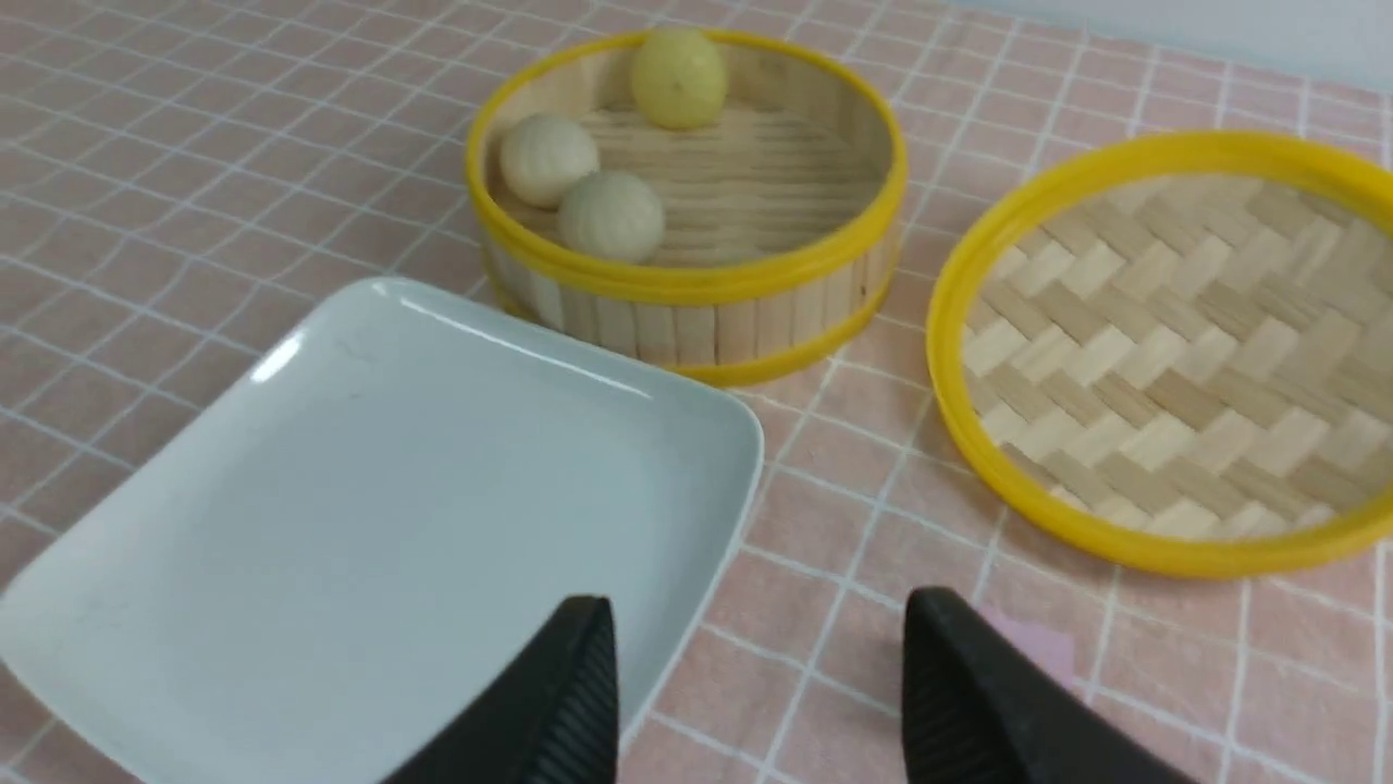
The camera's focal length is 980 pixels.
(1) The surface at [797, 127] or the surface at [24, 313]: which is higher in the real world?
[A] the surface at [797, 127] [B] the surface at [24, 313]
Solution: [A]
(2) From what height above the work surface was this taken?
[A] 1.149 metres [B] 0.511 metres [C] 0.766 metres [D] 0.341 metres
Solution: [D]
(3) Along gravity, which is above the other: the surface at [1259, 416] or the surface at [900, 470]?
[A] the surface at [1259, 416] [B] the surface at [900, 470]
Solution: [A]
